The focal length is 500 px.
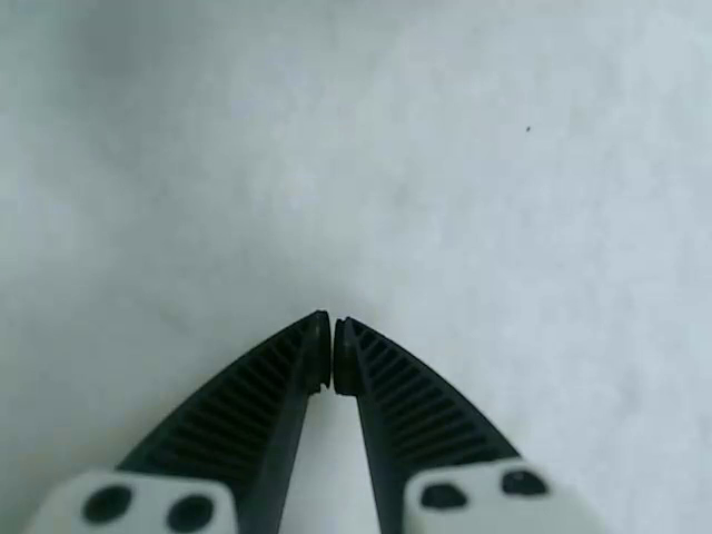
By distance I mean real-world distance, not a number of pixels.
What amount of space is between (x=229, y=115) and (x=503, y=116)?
90 mm

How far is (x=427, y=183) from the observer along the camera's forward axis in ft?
0.544

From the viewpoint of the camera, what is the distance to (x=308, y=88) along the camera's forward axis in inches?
6.37

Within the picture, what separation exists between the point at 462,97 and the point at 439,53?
16mm

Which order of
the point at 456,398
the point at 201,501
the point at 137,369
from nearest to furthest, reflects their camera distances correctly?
the point at 201,501
the point at 456,398
the point at 137,369

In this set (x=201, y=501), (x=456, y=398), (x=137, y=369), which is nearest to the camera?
(x=201, y=501)

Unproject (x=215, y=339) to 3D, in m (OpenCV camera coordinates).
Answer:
(-0.046, 0.022, 0.154)

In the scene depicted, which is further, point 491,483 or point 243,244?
point 243,244

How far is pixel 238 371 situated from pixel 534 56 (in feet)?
0.464

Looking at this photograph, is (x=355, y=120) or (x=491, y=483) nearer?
(x=491, y=483)

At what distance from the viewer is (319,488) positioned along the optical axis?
0.160 m

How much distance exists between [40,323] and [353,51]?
12.8 centimetres

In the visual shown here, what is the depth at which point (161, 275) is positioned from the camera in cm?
15.4

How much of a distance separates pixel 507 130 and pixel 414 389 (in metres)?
0.104

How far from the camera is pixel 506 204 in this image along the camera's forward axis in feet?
0.554

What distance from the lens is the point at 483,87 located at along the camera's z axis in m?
0.169

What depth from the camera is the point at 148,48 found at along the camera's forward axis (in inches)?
6.22

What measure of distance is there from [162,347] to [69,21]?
106 millimetres

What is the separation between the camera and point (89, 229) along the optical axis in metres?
0.153

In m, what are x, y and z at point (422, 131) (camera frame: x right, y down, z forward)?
(0.019, -0.045, 0.166)

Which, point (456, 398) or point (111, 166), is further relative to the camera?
point (111, 166)

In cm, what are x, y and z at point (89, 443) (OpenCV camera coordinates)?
(-8.2, 5.2, 15.0)

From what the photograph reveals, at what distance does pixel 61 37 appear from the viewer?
15.6cm
